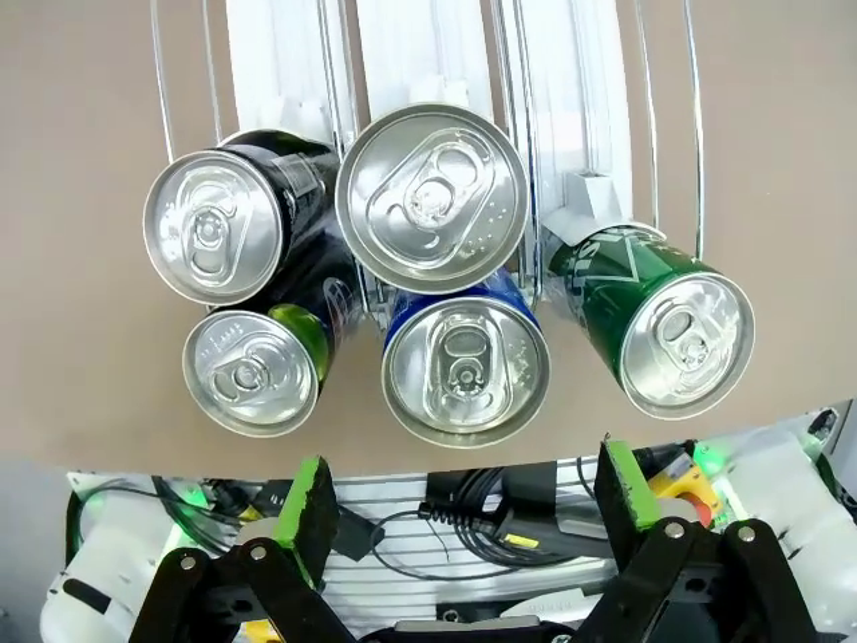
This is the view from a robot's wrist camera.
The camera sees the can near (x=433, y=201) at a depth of 12 cm.
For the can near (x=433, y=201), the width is 5 cm.
